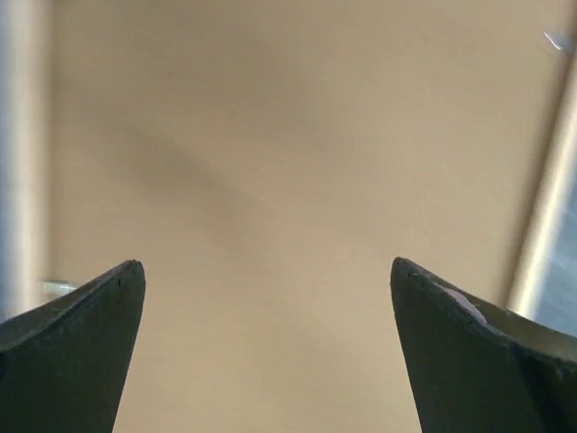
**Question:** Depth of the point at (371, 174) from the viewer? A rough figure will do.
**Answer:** 26 cm

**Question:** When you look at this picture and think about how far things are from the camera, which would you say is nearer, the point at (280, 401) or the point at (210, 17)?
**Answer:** The point at (210, 17)

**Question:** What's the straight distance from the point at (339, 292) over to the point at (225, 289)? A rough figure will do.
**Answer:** 7 cm

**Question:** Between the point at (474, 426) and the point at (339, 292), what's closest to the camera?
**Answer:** The point at (474, 426)

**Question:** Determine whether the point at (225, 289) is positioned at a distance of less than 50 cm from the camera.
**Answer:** Yep

